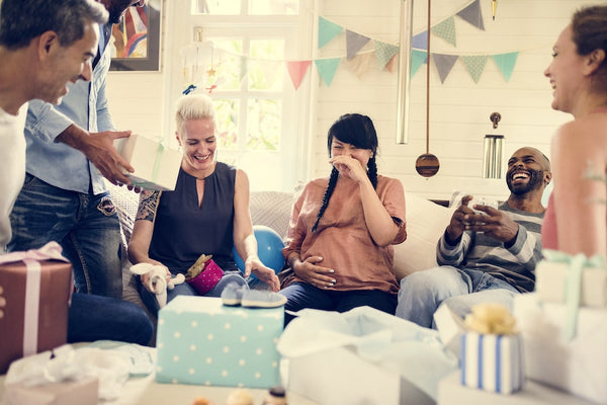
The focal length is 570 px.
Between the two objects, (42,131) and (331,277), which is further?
(331,277)

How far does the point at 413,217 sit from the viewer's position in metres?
2.52

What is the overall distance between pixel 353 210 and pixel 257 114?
5.61 ft

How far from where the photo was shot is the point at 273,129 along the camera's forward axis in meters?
3.68

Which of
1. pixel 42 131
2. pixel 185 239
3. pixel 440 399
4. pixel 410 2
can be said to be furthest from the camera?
pixel 410 2

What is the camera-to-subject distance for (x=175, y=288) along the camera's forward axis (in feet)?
6.09

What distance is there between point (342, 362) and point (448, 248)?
1.15 meters

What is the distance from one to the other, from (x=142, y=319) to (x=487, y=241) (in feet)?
4.36

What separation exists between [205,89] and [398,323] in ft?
8.90

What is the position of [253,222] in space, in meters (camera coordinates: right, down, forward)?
(-0.24, 0.09, 2.68)

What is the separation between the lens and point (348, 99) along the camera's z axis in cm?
356

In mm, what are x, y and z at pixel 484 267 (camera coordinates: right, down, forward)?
(683, 247, 2139)

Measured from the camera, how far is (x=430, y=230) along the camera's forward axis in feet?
8.02

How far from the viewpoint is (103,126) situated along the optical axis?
2.08m

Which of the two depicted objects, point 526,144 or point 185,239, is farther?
point 526,144

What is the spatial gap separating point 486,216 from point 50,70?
4.69ft

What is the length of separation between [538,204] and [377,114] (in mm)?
1453

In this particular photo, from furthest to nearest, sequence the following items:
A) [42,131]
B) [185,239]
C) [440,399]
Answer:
[185,239] → [42,131] → [440,399]

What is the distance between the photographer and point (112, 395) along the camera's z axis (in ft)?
3.48

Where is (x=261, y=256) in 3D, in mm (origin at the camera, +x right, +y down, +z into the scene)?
(-169, 218, 2275)

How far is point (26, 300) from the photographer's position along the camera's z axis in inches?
44.2

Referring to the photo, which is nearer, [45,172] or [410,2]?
[45,172]

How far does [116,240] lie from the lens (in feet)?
6.12
